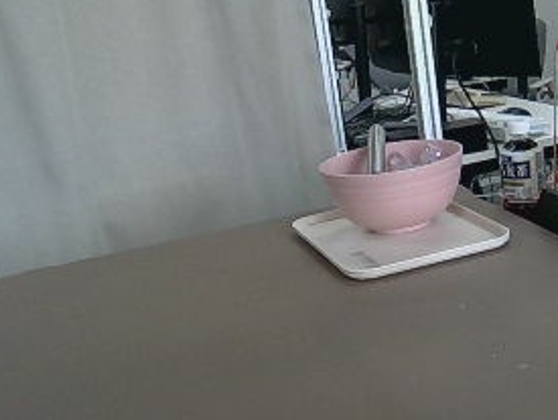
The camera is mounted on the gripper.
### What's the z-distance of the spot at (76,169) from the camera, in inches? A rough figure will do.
76

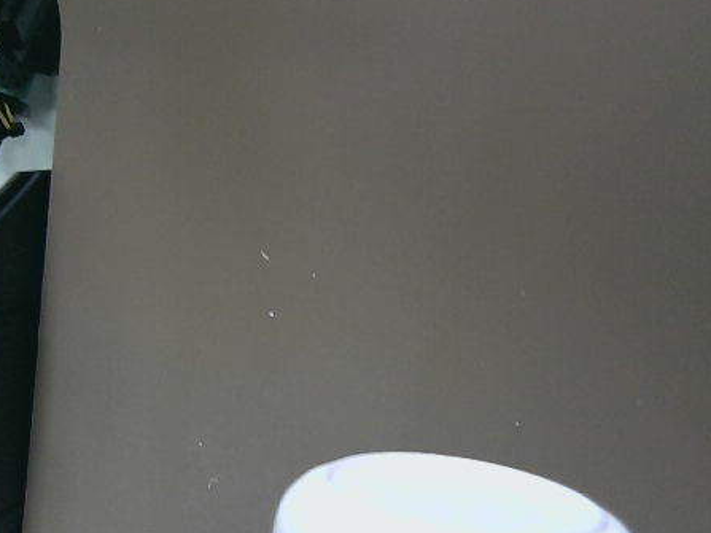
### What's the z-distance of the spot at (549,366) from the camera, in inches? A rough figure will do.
14

